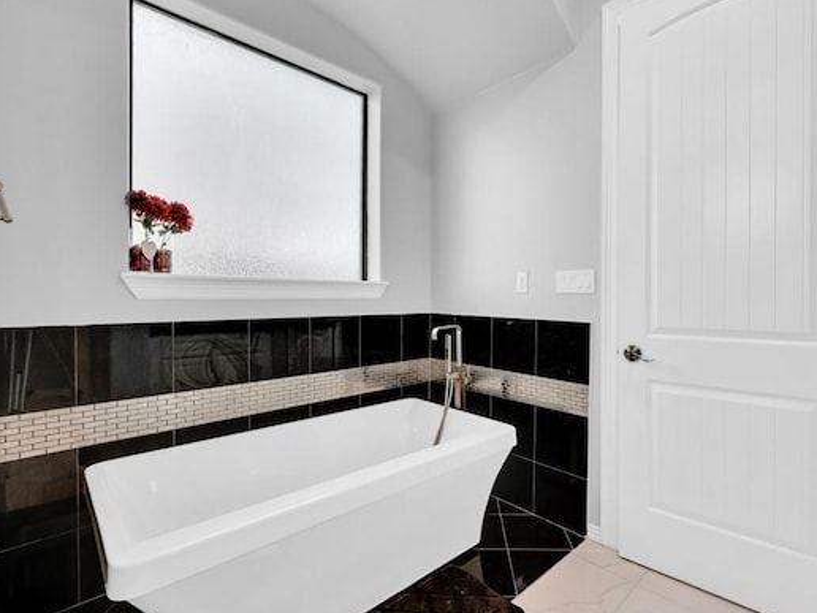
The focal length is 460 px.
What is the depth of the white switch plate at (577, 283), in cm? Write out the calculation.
Opposite edges: (555, 281), (595, 281)
Actual size ≈ 18.9 cm
Size in pixels = 595 − 555 = 40 px
Depth = focal length × actual size / size in pixels = 460 × 18.9 / 40 = 217.3 cm
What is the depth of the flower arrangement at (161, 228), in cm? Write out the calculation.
Opposite edges: (143, 189), (143, 271)
Actual size ≈ 31.7 cm
Size in pixels = 271 − 189 = 82 px
Depth = focal length × actual size / size in pixels = 460 × 31.7 / 82 = 177.8 cm
